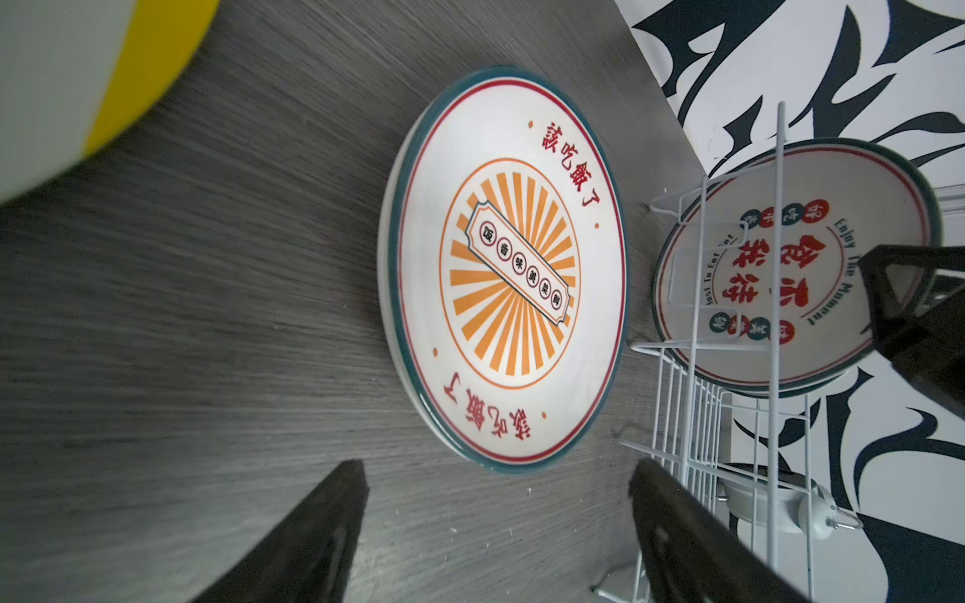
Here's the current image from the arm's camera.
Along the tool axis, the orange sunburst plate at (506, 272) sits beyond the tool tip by 11.4 centimeters.
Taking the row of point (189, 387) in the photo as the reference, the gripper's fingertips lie below it.
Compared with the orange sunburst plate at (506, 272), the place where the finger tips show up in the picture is lower.
